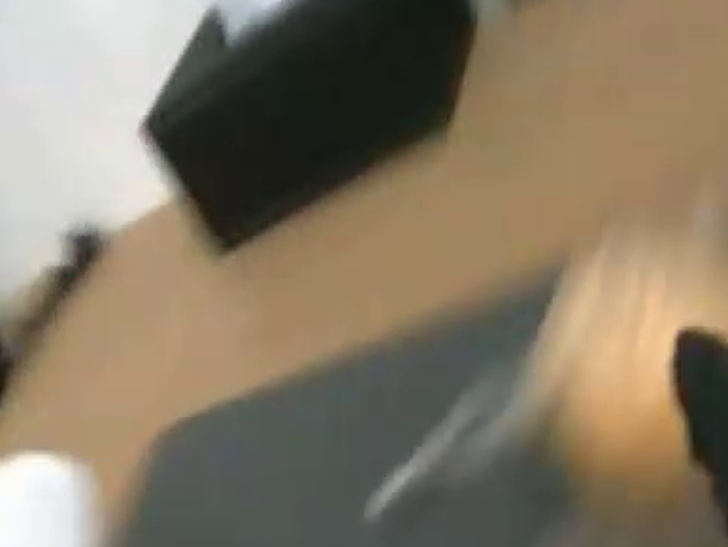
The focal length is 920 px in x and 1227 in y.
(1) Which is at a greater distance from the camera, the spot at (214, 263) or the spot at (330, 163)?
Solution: The spot at (214, 263)
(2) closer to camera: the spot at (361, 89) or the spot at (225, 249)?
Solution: The spot at (361, 89)
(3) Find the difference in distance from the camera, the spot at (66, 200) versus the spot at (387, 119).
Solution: 0.436 m
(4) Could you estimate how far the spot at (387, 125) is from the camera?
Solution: 0.543 m
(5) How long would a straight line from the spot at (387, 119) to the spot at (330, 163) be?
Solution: 0.047 m
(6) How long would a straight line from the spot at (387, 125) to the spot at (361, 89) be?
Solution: 0.023 m
